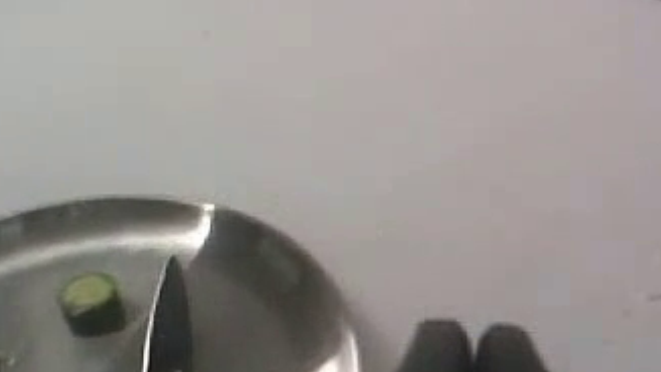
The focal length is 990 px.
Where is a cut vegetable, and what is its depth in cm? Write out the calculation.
Pixel: (93, 308)
Opposite edges: (82, 275), (100, 334)
Span in the image = √((100 - 82)² + (334 - 275)²) = 62 px
Physical span ≈ 2.9 cm
Distance = focal length · physical span / span in the image = 990 · 2.9 / 62 = 46.3 cm
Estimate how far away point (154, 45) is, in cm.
68.6
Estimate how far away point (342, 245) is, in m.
0.515
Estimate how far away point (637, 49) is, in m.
0.648
